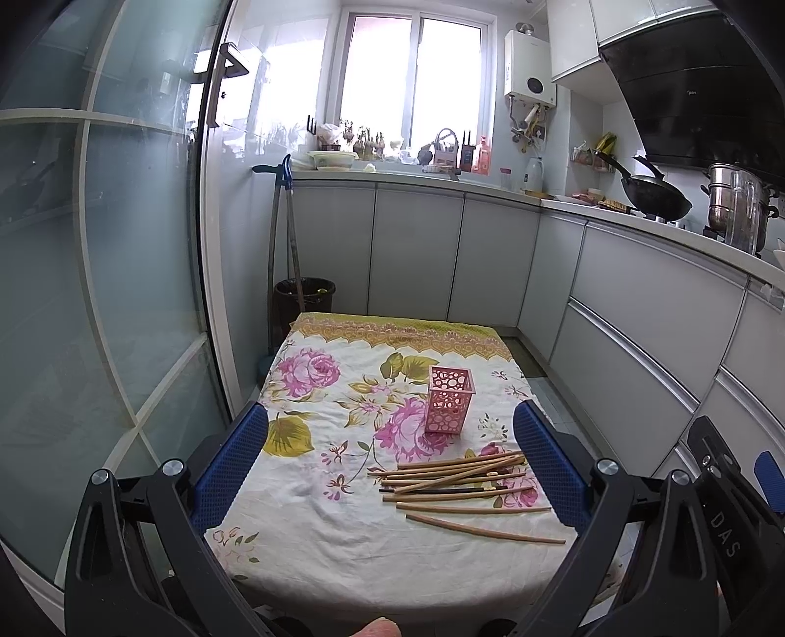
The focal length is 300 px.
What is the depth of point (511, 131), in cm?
155.1
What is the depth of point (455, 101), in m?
1.602
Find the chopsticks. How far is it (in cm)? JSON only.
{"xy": [461, 482], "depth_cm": 40.5}
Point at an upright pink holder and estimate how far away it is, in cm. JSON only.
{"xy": [449, 400], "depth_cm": 47.8}
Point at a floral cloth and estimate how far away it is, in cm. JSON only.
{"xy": [304, 539], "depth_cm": 29.3}
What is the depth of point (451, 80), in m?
1.537
